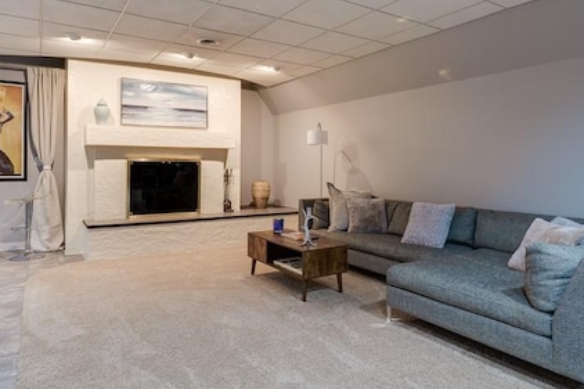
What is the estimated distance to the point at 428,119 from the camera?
487 centimetres

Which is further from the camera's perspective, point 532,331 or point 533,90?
point 533,90

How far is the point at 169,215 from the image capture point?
5.77 metres

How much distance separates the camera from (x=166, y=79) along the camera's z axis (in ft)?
19.0

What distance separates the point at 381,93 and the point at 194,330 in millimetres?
3803

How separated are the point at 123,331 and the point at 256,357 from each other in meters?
1.07

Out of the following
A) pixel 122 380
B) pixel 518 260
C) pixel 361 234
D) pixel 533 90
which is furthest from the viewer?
pixel 361 234

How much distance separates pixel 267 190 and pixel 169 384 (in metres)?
4.77

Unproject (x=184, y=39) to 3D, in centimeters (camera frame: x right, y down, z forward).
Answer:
(-118, -170, 428)

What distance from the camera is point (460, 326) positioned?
110 inches

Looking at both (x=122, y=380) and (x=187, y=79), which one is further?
(x=187, y=79)

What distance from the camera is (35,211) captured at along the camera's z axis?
5.36 m

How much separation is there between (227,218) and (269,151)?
1.99 m

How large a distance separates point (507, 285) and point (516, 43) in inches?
89.8

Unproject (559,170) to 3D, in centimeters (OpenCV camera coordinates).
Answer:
(241, -22, 375)

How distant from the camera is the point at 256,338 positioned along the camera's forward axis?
293cm

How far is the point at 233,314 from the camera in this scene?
334 cm

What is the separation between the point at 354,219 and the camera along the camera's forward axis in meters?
4.89

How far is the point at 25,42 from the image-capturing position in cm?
430

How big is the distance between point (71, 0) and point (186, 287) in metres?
2.76

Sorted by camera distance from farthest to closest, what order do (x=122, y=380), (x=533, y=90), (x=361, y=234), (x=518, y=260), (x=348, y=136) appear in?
(x=348, y=136)
(x=361, y=234)
(x=533, y=90)
(x=518, y=260)
(x=122, y=380)

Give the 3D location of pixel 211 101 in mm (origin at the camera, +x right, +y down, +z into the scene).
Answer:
(-1270, -1455, 6182)

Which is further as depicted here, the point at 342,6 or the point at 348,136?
the point at 348,136
